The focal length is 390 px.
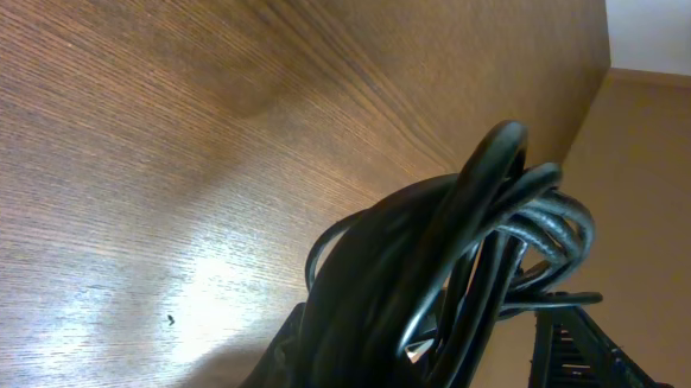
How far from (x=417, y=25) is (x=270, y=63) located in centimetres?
16.2

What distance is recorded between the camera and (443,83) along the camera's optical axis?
413 mm

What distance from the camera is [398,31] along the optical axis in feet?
1.10

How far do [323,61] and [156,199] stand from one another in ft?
0.51

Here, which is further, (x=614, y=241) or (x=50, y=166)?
(x=614, y=241)

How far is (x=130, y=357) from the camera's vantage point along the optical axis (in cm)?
26.9

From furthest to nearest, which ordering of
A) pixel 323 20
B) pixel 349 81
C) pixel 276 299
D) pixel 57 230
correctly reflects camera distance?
pixel 276 299, pixel 349 81, pixel 323 20, pixel 57 230

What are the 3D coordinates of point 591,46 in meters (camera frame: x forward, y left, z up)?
(0.703, -0.455, 0.272)

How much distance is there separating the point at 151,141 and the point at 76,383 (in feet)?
0.55

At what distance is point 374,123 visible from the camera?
1.178ft

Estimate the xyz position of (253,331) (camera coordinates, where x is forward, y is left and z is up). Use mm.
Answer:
(347, 83, -123)

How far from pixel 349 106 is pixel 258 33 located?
10.5 centimetres

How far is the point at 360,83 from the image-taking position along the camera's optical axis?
32.7 cm

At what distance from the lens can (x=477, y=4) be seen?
1.329 ft

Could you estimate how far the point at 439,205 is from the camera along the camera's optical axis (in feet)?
0.26

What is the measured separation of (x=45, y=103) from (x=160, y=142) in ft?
0.19

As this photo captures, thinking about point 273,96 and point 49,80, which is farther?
point 273,96

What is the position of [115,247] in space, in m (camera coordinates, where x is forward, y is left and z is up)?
(0.234, 0.140, -0.033)

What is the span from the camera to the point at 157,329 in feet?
0.90

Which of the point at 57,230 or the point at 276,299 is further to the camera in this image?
the point at 276,299

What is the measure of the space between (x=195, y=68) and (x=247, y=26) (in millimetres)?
43

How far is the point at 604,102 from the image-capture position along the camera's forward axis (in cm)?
82.2

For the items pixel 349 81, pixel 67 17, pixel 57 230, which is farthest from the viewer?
pixel 349 81
